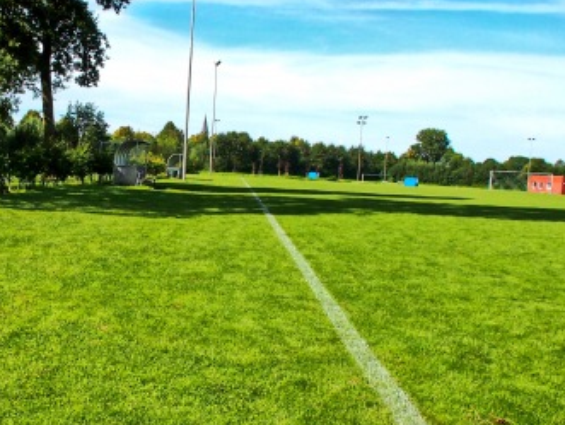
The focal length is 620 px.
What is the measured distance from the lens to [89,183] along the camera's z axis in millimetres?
29723

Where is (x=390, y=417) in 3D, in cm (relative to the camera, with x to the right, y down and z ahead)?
(64, 125, 378)

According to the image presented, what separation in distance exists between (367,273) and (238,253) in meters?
2.16

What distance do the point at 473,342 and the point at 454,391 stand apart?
141 centimetres

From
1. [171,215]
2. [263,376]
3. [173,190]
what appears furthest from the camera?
[173,190]

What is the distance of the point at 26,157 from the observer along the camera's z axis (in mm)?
19738

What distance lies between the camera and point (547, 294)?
325 inches

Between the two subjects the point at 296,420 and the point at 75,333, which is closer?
the point at 296,420

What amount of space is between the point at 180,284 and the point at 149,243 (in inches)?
129

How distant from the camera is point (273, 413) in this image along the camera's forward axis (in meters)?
3.64

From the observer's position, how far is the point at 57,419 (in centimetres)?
327

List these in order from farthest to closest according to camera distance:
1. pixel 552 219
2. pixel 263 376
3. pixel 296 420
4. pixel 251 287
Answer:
pixel 552 219 → pixel 251 287 → pixel 263 376 → pixel 296 420

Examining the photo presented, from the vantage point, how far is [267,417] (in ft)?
11.7

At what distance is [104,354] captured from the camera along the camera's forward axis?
4.45 meters

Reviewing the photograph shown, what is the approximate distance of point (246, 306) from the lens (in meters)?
6.32

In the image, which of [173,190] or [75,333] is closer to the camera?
[75,333]

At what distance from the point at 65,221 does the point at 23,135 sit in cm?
1246

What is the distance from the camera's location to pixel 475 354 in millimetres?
5296

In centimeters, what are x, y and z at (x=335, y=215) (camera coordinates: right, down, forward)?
(152, 12, 1860)

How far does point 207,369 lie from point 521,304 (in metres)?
4.58

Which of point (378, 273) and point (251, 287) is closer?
point (251, 287)

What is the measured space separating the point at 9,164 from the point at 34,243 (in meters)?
10.0

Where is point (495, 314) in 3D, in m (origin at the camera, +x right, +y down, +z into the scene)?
(2.25, 1.11, 6.85)
